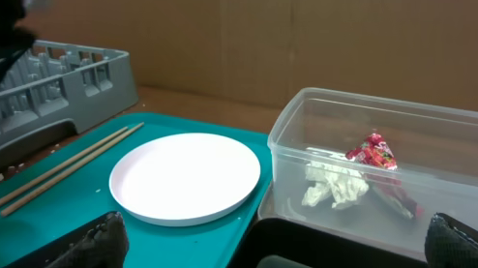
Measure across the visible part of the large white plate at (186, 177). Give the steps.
Actual span ~ 18.0 cm
Edge pixels: (109, 179), (258, 179)
Apparent span = 258 - 109 = 149 px
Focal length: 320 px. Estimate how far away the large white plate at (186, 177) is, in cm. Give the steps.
Distance from the camera = focal length * actual span / apparent span = 320 * 18.0 / 149 = 38.7 cm
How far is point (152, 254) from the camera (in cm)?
30.6
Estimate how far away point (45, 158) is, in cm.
45.1
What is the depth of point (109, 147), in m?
0.475
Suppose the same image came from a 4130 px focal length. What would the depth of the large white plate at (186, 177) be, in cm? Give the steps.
Distance from the camera = focal length * actual span / apparent span = 4130 * 18.0 / 149 = 498.9 cm
